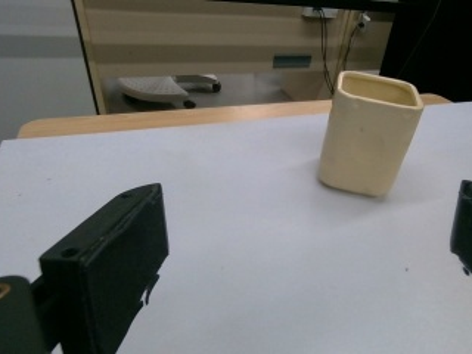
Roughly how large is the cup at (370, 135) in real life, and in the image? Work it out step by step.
Actual size ≈ 12.9 cm
Endpoints: (358, 192), (383, 76)
Size in the image = √((383 − 358)² + (192 − 76)²) = 119 px
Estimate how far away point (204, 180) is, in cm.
34.4
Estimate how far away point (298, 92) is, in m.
2.068
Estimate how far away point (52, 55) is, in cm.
115.3
